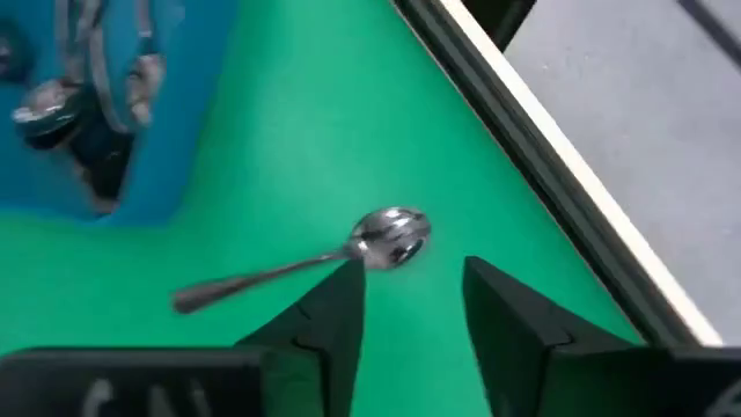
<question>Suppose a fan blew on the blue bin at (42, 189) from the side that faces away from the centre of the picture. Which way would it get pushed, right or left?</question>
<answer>right</answer>
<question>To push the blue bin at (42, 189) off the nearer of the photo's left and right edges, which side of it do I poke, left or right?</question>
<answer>right</answer>
